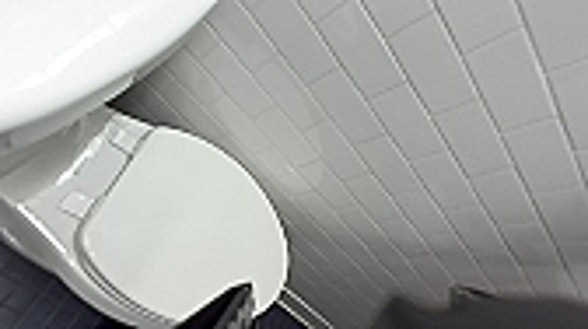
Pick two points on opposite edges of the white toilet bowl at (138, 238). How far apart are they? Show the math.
Actual size ≈ 36.0 cm
Edge pixels: (91, 303), (207, 145)
Apparent size = √((207 - 91)² + (303 - 145)²) = 196 px
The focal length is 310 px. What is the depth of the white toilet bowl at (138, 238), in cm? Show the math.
Distance = focal length · actual size / apparent size = 310 · 36.0 / 196 = 56.9 cm
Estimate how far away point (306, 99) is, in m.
0.551
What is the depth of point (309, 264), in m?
1.008
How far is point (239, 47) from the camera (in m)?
0.528
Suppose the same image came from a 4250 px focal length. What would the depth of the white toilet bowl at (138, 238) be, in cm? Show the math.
Distance = focal length · actual size / apparent size = 4250 · 36.0 / 196 = 780.6 cm
